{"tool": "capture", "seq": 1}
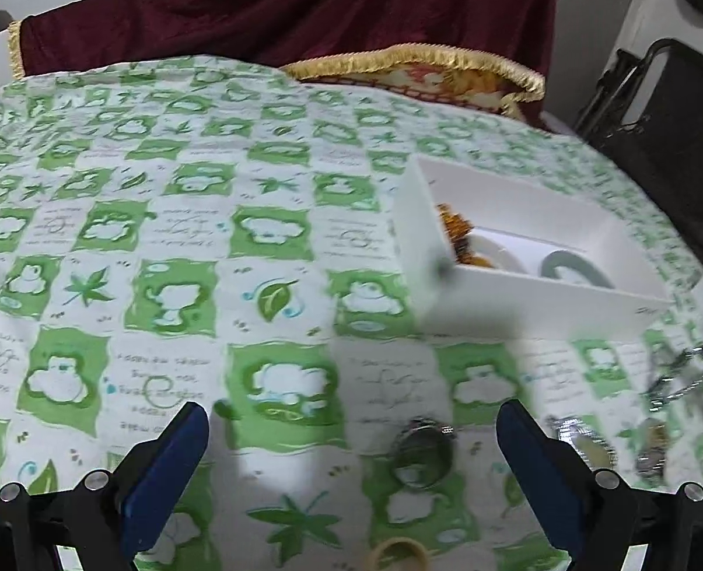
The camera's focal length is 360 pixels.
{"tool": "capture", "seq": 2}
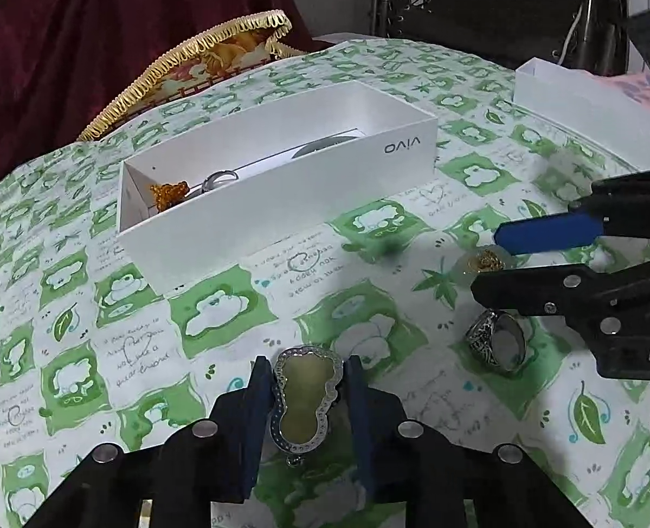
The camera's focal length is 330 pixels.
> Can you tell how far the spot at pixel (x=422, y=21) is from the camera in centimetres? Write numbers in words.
sixty-one centimetres
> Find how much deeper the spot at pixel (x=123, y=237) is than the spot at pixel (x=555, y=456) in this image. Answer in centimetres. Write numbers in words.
five centimetres
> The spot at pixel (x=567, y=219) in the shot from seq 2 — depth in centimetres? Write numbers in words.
thirteen centimetres
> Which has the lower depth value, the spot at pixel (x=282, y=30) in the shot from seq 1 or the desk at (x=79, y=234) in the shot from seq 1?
the desk at (x=79, y=234) in the shot from seq 1
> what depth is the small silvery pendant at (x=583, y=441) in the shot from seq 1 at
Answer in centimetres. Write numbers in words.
fourteen centimetres
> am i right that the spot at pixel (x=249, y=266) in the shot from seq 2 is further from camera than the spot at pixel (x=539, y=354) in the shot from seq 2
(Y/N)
Y
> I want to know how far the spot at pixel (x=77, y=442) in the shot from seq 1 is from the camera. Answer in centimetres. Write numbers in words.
nine centimetres
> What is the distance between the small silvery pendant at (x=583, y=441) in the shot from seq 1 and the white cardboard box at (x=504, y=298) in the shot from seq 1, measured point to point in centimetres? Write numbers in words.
nine centimetres
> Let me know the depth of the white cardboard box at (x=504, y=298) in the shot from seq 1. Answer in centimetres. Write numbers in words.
fifteen centimetres
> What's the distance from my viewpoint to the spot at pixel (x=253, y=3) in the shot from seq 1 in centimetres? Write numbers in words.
twenty-nine centimetres
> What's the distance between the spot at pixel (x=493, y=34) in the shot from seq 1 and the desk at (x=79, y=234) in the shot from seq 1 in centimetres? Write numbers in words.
fifty centimetres
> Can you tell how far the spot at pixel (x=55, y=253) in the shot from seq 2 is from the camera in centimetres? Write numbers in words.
twenty centimetres
